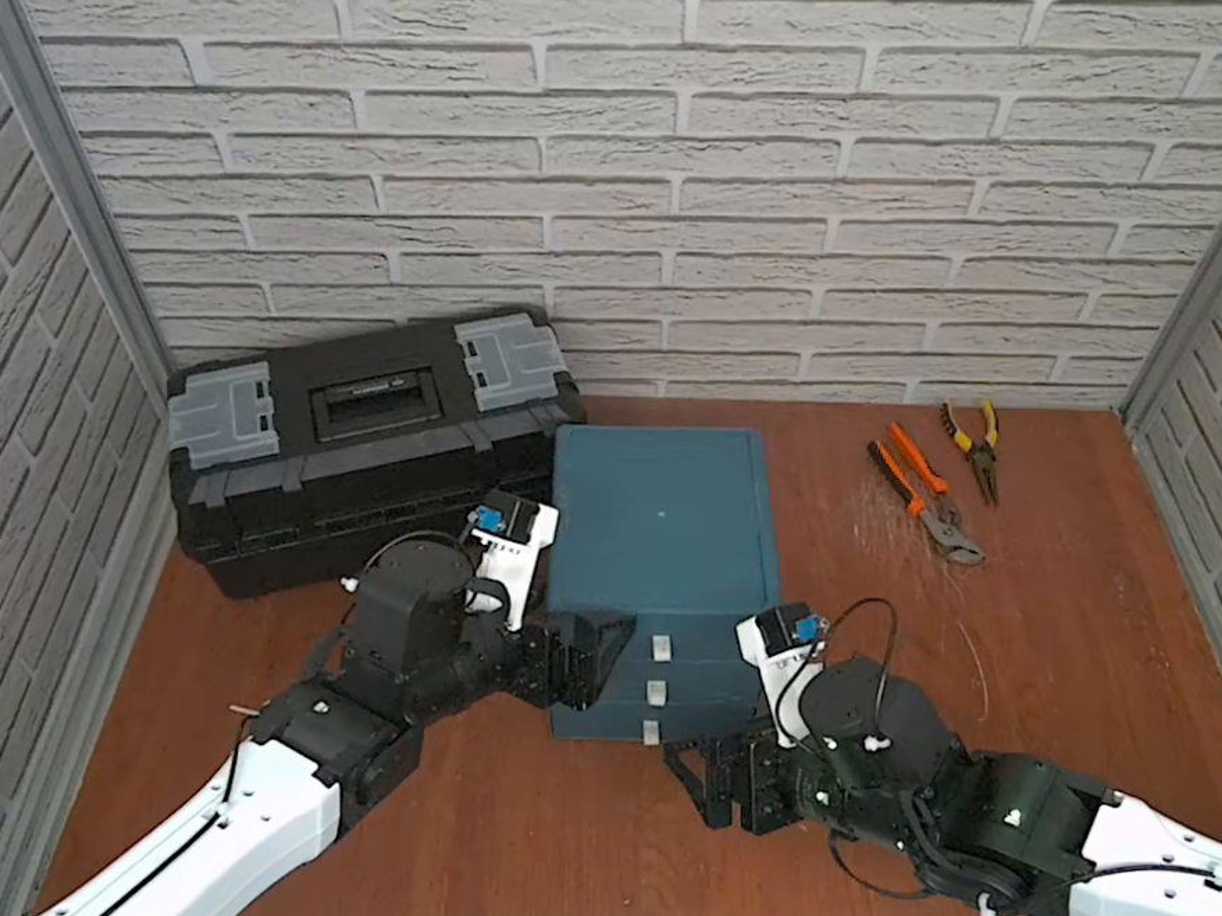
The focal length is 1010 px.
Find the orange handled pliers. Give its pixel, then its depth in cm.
(929, 495), 114.9 cm
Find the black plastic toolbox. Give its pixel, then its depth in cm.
(313, 467), 94.2 cm
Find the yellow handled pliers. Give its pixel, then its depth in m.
(980, 451), 1.186 m
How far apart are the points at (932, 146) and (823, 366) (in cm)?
29.6
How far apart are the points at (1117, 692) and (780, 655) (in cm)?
50.8
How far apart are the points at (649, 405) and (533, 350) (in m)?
0.255
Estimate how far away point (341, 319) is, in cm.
116.9
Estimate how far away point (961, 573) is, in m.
1.086
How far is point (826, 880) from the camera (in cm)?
87.8
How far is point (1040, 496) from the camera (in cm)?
115.2
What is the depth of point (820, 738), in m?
0.571
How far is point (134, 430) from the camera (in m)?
1.189
